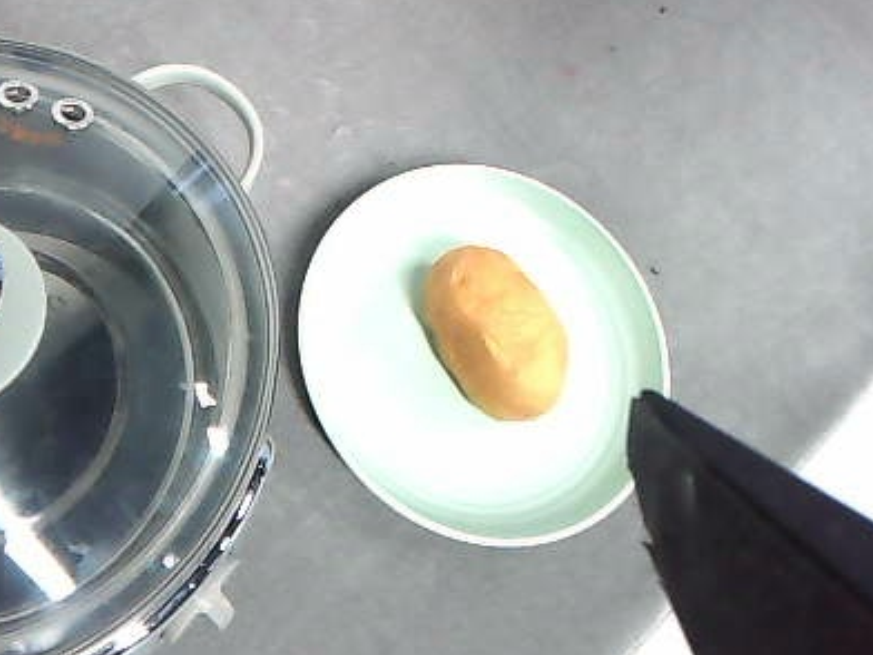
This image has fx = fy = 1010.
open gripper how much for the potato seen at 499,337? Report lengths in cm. 6.2 cm
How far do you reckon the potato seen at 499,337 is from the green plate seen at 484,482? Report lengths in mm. 80 mm
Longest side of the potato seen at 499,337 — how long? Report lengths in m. 0.095 m
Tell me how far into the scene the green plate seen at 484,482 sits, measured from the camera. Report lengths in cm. 52.7 cm
